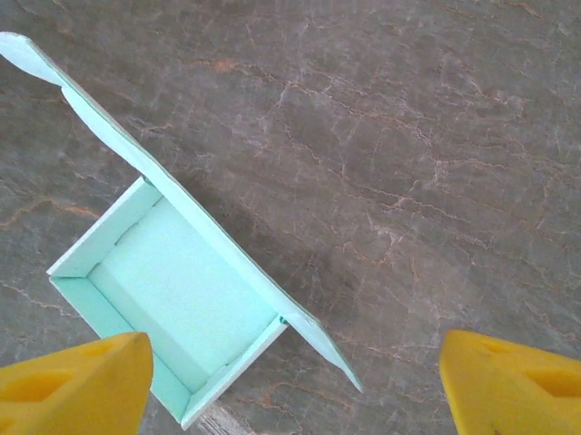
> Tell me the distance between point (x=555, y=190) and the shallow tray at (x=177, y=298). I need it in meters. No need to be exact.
Approximately 0.32 meters
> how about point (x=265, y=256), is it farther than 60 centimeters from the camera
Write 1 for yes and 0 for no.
0
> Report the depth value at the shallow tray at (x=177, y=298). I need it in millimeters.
Approximately 291 millimeters
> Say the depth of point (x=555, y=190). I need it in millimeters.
Approximately 288 millimeters
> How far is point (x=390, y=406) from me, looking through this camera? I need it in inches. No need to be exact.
Approximately 11 inches
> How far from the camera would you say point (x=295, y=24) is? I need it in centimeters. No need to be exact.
Approximately 32 centimeters
